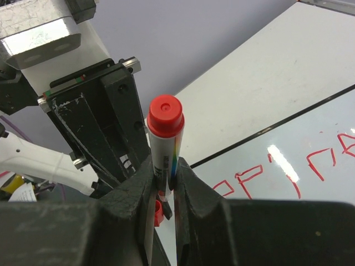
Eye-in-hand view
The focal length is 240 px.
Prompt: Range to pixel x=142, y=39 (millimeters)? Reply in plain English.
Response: The depth at pixel x=142, y=39 is 680 millimeters.

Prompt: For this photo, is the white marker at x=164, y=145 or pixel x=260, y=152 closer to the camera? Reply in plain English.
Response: The white marker at x=164, y=145 and pixel x=260, y=152 differ in depth, and the closer of them is the white marker at x=164, y=145.

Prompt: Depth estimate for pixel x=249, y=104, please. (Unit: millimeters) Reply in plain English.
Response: The camera is separated from pixel x=249, y=104 by 623 millimeters.

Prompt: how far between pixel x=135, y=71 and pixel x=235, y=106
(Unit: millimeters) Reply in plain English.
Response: The estimated distance from pixel x=235, y=106 to pixel x=135, y=71 is 488 millimeters.

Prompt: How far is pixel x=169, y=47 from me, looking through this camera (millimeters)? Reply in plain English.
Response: Judging by eye, pixel x=169, y=47 is 731 millimeters from the camera.

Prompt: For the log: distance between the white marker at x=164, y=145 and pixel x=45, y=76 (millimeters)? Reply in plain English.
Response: The real-world distance between the white marker at x=164, y=145 and pixel x=45, y=76 is approximately 129 millimeters.

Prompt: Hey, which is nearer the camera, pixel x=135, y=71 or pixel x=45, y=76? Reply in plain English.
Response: Between pixel x=135, y=71 and pixel x=45, y=76, the lens is nearest to pixel x=45, y=76.

